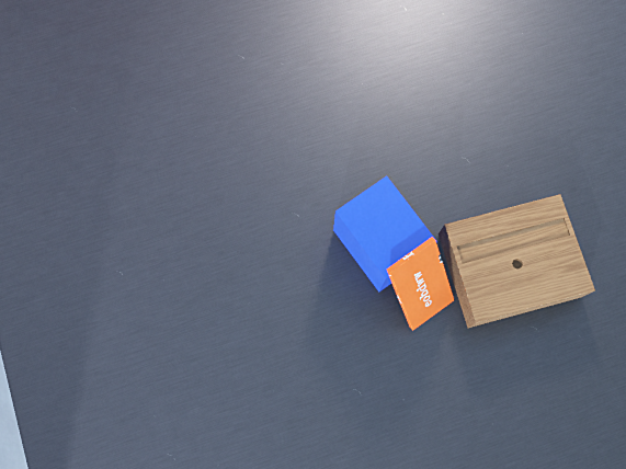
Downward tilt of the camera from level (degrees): 76 deg
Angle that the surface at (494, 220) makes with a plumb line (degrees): 90 deg
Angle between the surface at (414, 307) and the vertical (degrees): 31 deg
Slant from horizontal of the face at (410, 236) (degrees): 0 deg
